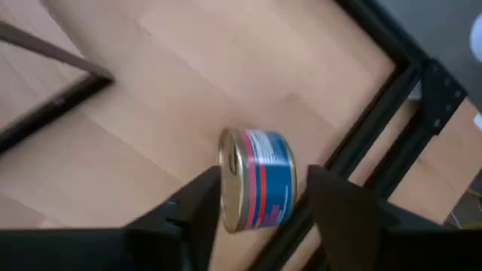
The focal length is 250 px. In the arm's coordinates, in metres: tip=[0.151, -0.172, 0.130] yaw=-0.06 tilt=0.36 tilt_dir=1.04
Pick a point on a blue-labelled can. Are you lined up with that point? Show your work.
Blue-labelled can: pixel (257, 187)
Where the gripper would land: (242, 157)
Offset right in the image ≈ 0.009 m
Offset up in the image ≈ -0.020 m
Image right, in the arm's axes = (cos(yaw), sin(yaw)) = (cos(-0.06), sin(-0.06)) = (0.998, -0.060)
Image up, in the arm's axes = (-sin(yaw), cos(yaw)) = (0.060, 0.998)
Move = offset right × image right + offset up × image up = 0.009 × (0.998, -0.060) + (-0.020) × (0.060, 0.998) = (0.008, -0.021) m
Target = tip + move = (0.151, -0.172) + (0.008, -0.021) = (0.159, -0.193) m
Length of the move = √(0.008² + (-0.021)²) = 0.022 m
Lined up (within 0.02 m)? 0.022 ≥ 0.02, so no
